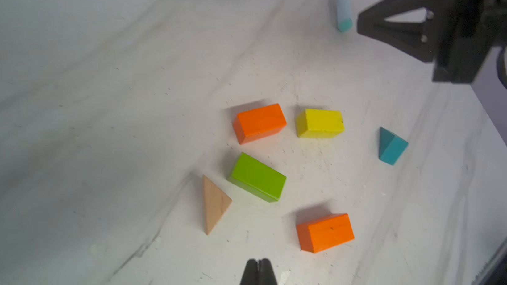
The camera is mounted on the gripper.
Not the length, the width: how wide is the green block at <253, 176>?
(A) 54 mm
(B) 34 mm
(B)

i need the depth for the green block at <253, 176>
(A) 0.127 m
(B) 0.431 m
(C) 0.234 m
(C)

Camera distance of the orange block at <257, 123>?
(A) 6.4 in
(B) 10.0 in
(B)

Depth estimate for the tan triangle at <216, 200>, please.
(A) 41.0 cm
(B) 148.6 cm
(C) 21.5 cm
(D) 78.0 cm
(C)

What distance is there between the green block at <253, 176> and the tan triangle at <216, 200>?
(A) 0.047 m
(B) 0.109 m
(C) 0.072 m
(A)

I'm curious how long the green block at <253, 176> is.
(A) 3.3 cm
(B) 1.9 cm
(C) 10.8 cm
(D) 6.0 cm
(D)

